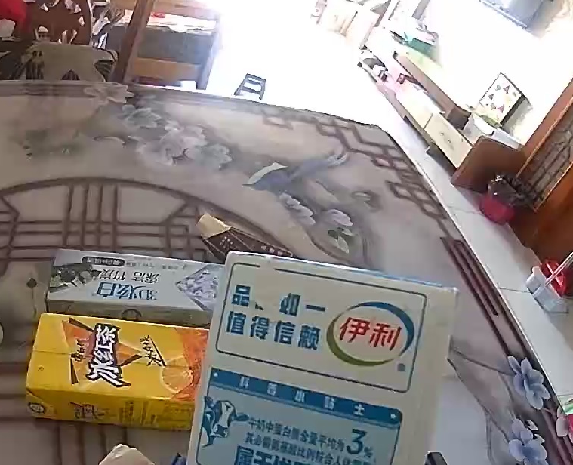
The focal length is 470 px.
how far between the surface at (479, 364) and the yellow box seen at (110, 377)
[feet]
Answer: Best guess: 1.1 feet.
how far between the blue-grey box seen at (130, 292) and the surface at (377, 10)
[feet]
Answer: Best guess: 15.4 feet.
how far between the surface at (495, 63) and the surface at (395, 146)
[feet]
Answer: Best guess: 9.1 feet.
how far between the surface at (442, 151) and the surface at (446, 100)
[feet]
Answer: Best guess: 1.2 feet.
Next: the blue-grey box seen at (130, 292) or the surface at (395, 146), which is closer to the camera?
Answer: Should be the blue-grey box seen at (130, 292).
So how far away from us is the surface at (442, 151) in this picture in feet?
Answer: 9.5 feet, roughly.
